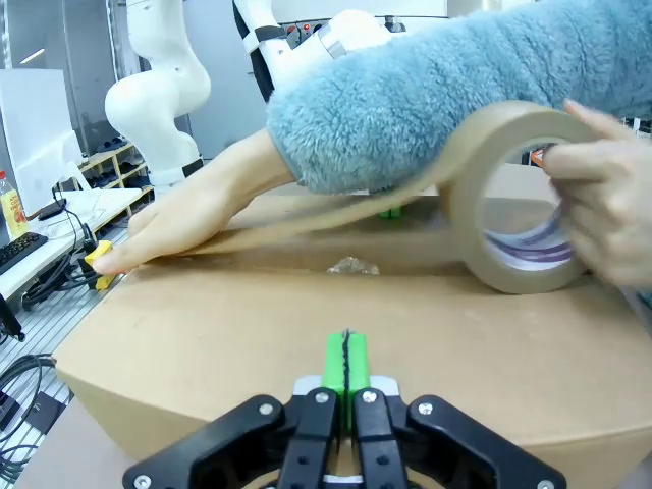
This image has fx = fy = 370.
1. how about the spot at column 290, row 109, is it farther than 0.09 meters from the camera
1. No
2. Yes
2. Yes
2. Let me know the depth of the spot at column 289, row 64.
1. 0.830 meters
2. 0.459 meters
2. 0.459 meters
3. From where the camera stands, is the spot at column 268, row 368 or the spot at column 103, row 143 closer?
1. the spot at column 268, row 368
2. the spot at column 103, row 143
1. the spot at column 268, row 368
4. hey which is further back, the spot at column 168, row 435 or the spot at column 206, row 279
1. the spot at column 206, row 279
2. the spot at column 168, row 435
1. the spot at column 206, row 279
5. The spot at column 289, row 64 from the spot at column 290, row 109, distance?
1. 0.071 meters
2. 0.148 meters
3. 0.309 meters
3. 0.309 meters
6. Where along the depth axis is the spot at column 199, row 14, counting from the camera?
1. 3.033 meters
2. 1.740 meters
1. 3.033 meters
